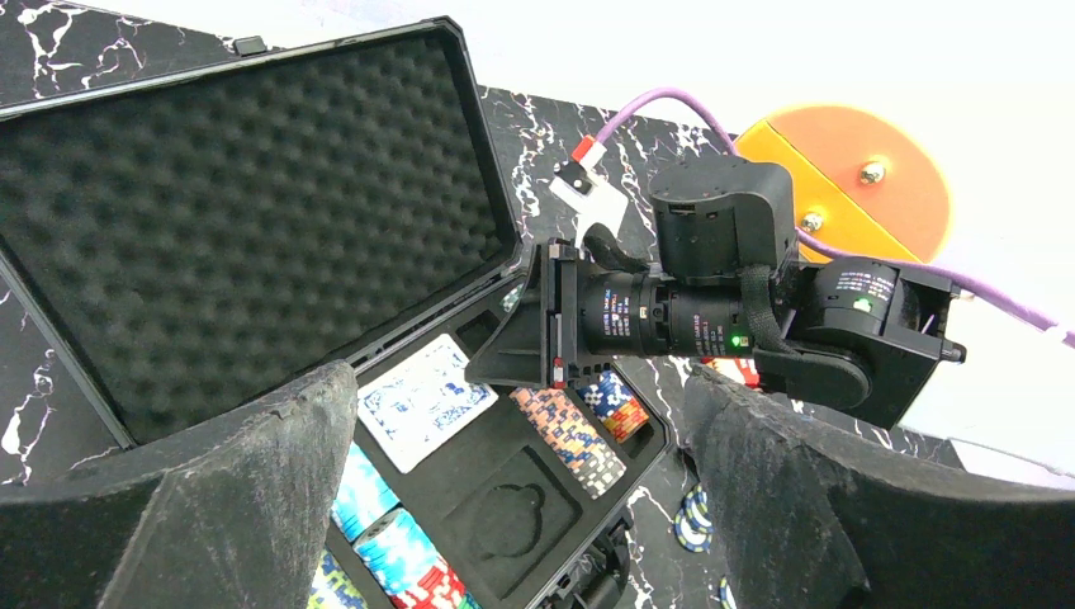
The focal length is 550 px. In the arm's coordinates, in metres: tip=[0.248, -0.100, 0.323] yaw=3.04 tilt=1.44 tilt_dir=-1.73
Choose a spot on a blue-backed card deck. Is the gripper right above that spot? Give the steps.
Blue-backed card deck: at (420, 402)
Going straight down, the gripper lands at: (373, 526)
Gap right in the picture ≈ 0.022 m
Gap up in the picture ≈ 0.088 m
Picture right, in the arm's axes = (cos(yaw), sin(yaw)) = (cos(3.04), sin(3.04)) = (-0.995, 0.101)
Picture up, in the arm's axes = (-sin(yaw), cos(yaw)) = (-0.101, -0.995)
Move = gap right × picture right + gap up × picture up = 0.022 × (-0.995, 0.101) + 0.088 × (-0.101, -0.995) = (-0.031, -0.085) m
Goal = tip + move = (0.248, -0.100) + (-0.031, -0.085) = (0.217, -0.185) m
Distance to move = √((-0.031)² + (-0.085)²) = 0.090 m
Lined up (within 0.02 m)? 0.090 ≥ 0.02, so no
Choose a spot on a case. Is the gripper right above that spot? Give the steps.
Case: at (259, 222)
Going straight down, the gripper lands at: (373, 526)
Gap right in the picture ≈ -0.109 m
Gap up in the picture ≈ 0.178 m
Picture right, in the arm's axes = (cos(yaw), sin(yaw)) = (cos(3.04), sin(3.04)) = (-0.995, 0.101)
Picture up, in the arm's axes = (-sin(yaw), cos(yaw)) = (-0.101, -0.995)
Move = gap right × picture right + gap up × picture up = -0.109 × (-0.995, 0.101) + 0.178 × (-0.101, -0.995) = (0.090, -0.188) m
Goal = tip + move = (0.248, -0.100) + (0.090, -0.188) = (0.338, -0.288) m
Distance to move = √(0.090² + (-0.188)²) = 0.208 m
Lined up (within 0.02 m)? 0.208 ≥ 0.02, so no
